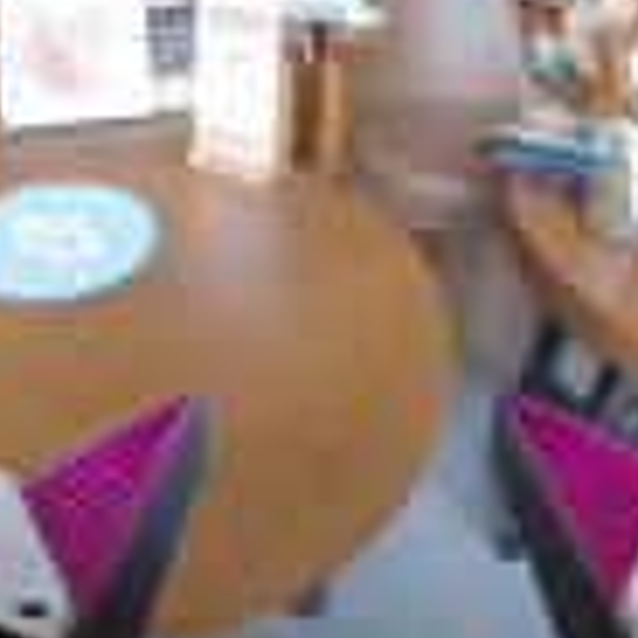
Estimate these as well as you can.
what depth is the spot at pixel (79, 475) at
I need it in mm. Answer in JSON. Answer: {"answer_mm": 118}
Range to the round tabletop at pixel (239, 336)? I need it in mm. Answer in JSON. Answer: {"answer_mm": 452}
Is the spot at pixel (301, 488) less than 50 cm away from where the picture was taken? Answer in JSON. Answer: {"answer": true}
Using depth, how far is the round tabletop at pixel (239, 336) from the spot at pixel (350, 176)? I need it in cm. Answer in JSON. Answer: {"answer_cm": 67.1}
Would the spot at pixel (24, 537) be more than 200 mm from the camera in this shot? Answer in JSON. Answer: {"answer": false}
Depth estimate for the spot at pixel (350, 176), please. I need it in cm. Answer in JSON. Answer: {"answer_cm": 105.8}
